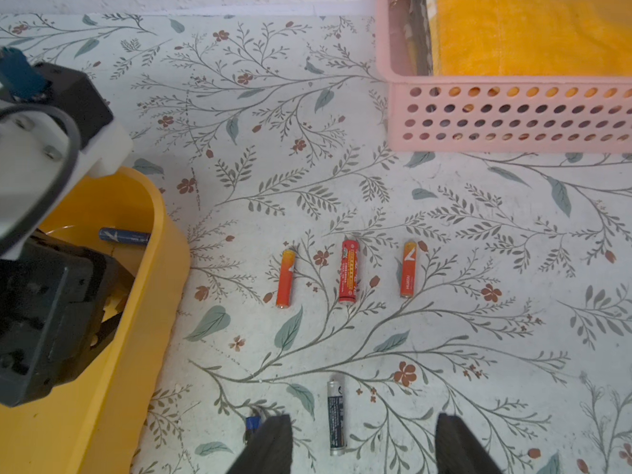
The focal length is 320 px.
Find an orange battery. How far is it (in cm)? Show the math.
Location: (285, 284)
Edge pixels: (282, 308), (289, 249)
Span in pixels = √((289 - 282)² + (308 - 249)²) = 59 px
True span ≈ 4.5 cm
Depth = focal length · true span / span in pixels = 320 · 4.5 / 59 = 24.4 cm
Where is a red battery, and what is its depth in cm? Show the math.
Location: (348, 248)
Edge pixels: (347, 301), (350, 239)
Span in pixels = √((350 - 347)² + (301 - 239)²) = 62 px
True span ≈ 4.7 cm
Depth = focal length · true span / span in pixels = 320 · 4.7 / 62 = 24.3 cm
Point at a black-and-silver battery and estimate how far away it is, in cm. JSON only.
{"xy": [336, 395], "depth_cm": 21.8}
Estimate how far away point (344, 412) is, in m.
0.22
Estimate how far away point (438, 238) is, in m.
0.27
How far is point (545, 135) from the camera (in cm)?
28.5
